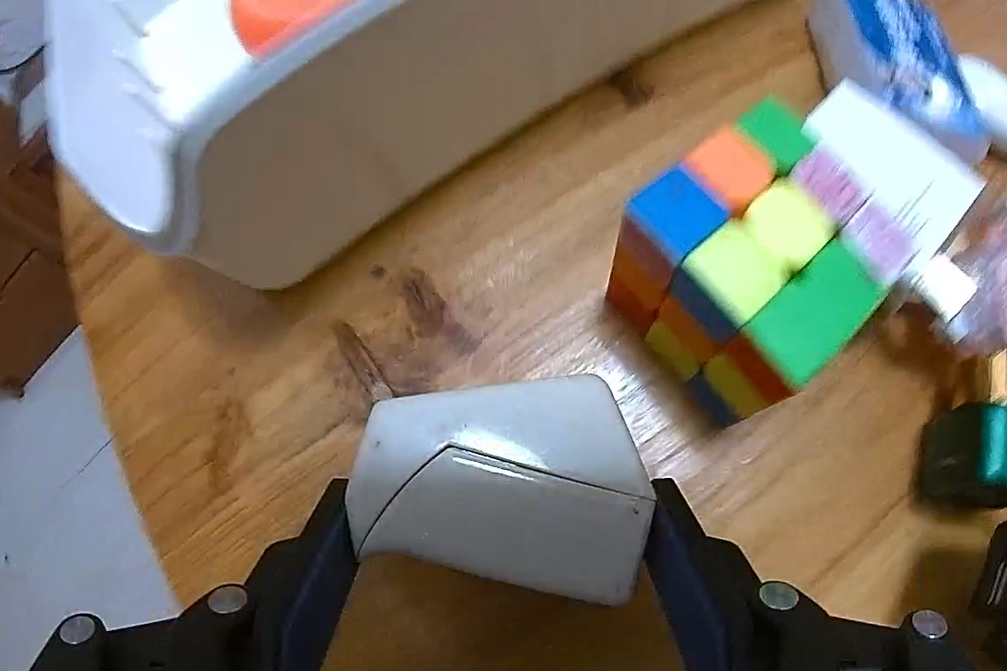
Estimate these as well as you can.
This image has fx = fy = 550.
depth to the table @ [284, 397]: 164 millimetres
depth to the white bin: 115 millimetres
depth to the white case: 98 millimetres
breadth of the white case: 39 millimetres
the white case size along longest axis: 57 millimetres
